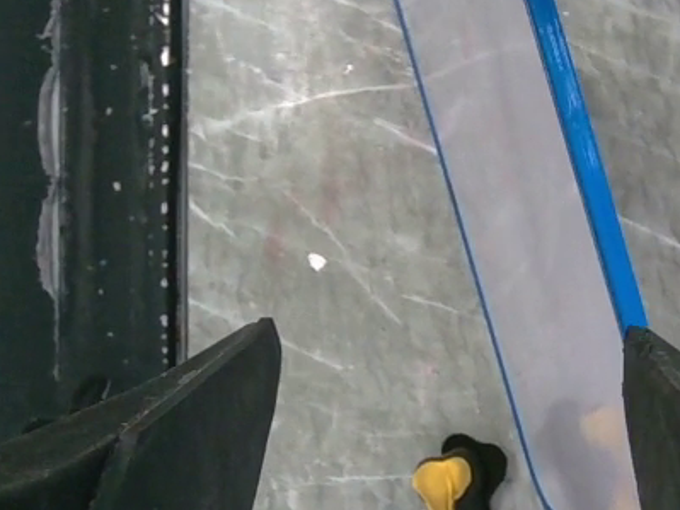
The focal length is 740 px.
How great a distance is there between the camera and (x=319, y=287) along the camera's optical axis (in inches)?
15.97

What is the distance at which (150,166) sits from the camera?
429mm

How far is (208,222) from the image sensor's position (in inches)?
16.61

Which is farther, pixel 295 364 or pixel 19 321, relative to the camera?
pixel 19 321

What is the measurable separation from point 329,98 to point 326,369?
5.71 inches

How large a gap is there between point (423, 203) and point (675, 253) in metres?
0.133

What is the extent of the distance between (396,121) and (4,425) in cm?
27.7

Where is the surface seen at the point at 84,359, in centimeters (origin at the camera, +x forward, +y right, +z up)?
(43.9, -13.8, -5.7)

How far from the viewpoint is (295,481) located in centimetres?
41.1

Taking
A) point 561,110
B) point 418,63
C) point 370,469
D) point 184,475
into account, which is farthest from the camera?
point 370,469

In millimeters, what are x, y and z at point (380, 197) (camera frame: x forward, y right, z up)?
(396, 23, 31)

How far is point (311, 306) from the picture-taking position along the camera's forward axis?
407mm

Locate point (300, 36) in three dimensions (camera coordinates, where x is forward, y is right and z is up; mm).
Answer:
(407, -20, 117)

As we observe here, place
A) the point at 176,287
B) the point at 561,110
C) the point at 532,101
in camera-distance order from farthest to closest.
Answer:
the point at 176,287, the point at 532,101, the point at 561,110

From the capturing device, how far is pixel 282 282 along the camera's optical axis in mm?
411

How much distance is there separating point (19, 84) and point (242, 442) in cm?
37.4

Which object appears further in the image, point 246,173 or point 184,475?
point 246,173

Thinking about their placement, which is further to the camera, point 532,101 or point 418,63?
point 418,63

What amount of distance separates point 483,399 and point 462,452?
0.096 feet

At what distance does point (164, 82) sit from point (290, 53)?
72mm

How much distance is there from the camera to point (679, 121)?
1.160 feet

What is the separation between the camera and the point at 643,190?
359 millimetres

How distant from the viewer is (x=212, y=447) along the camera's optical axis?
0.379 ft
